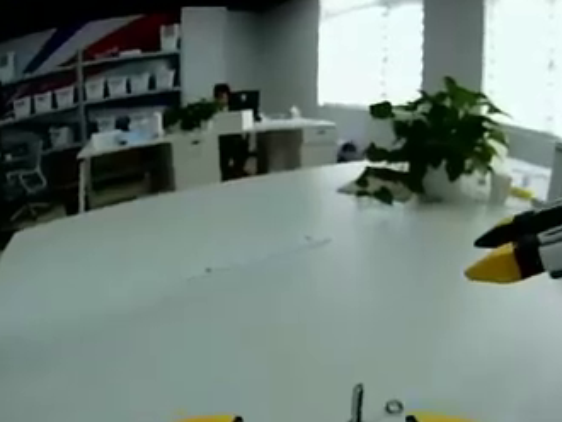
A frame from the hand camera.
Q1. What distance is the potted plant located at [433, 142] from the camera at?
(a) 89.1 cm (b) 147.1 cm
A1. (a)

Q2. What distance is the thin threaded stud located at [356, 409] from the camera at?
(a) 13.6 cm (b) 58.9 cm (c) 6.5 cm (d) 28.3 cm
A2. (d)

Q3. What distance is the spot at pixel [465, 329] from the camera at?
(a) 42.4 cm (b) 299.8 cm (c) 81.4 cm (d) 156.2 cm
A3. (a)

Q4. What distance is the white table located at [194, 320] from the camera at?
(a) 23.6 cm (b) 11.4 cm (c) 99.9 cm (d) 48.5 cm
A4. (d)

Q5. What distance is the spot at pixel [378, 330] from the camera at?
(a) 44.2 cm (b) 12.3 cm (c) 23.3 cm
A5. (a)

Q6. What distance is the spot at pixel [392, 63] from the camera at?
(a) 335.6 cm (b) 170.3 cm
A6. (a)

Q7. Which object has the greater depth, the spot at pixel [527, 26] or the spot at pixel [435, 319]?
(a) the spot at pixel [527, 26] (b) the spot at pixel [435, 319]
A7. (a)

